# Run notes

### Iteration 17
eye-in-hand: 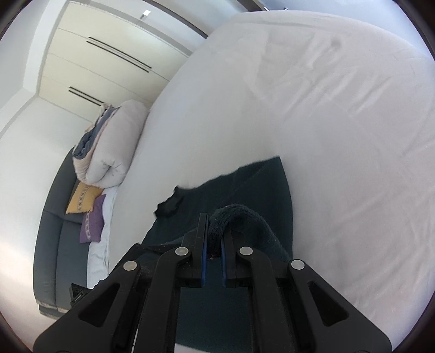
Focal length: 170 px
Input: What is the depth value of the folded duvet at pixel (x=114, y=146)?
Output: Somewhere near 930mm.

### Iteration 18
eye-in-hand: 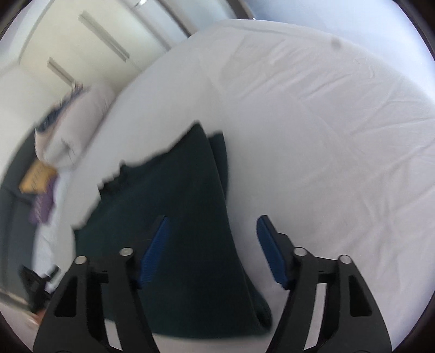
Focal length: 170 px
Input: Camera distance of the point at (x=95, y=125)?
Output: The depth is 864mm.

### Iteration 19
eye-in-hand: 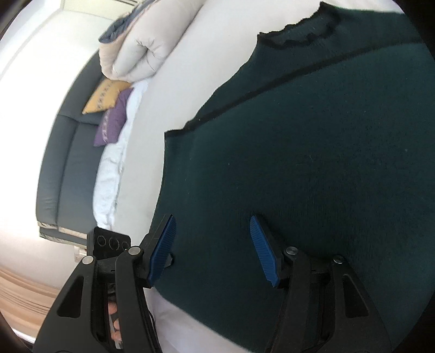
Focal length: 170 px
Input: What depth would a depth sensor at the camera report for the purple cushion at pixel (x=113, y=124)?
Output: I'd say 920mm.
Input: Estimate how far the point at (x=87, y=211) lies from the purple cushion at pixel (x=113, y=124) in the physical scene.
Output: That's roughly 824mm.

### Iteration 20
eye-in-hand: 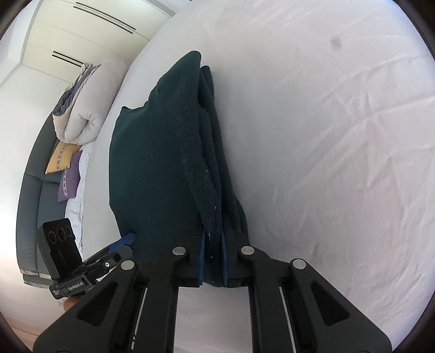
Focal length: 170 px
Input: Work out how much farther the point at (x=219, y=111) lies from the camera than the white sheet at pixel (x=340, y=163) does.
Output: The gap is 90mm.
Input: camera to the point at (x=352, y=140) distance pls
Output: It's roughly 75mm from the lens.
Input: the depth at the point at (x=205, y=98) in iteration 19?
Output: 267mm or so.
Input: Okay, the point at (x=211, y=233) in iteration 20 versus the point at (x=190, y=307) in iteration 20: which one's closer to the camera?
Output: The point at (x=211, y=233) in iteration 20 is closer.
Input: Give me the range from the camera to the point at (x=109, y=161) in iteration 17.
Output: 905mm, roughly.
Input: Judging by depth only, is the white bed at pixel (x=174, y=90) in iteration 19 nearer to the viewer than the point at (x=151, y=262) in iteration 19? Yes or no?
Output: no
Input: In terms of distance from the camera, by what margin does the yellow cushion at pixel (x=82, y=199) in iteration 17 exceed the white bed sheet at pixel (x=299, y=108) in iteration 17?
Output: 966mm farther.
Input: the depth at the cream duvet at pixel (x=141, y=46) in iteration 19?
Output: It's about 579mm away.
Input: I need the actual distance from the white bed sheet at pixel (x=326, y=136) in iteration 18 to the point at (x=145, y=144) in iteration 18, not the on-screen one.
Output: That's roughly 351mm.
